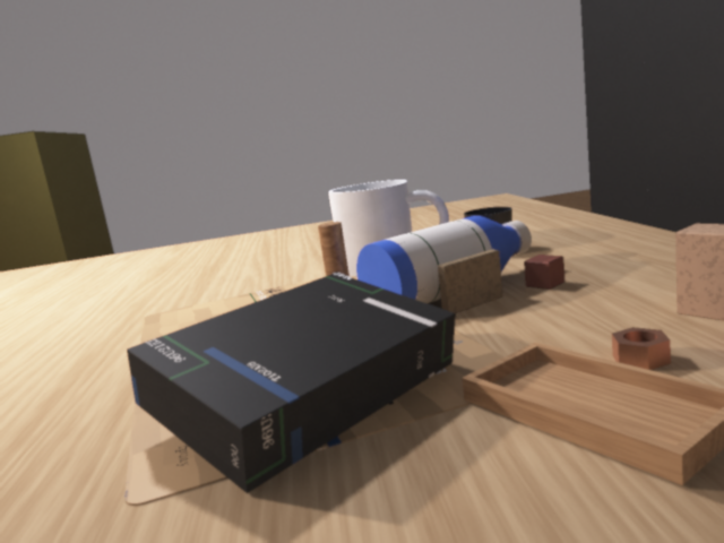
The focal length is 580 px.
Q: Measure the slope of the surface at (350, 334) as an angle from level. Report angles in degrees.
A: around 11 deg
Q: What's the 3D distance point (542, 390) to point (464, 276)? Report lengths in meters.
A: around 0.16 m
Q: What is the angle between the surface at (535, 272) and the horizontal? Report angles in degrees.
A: around 90 deg
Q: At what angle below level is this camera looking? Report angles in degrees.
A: around 13 deg
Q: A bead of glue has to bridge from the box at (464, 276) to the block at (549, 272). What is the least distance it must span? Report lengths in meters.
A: around 0.03 m
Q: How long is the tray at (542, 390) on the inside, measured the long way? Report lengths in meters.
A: around 0.10 m
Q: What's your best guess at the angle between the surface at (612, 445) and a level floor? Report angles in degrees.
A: around 90 deg
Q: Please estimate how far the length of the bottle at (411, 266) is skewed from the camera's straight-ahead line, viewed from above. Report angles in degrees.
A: around 57 deg
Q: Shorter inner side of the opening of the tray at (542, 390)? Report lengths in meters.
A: around 0.05 m
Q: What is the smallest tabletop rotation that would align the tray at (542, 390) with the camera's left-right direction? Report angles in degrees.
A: around 54 deg
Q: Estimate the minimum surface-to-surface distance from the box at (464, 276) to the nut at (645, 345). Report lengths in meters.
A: around 0.13 m
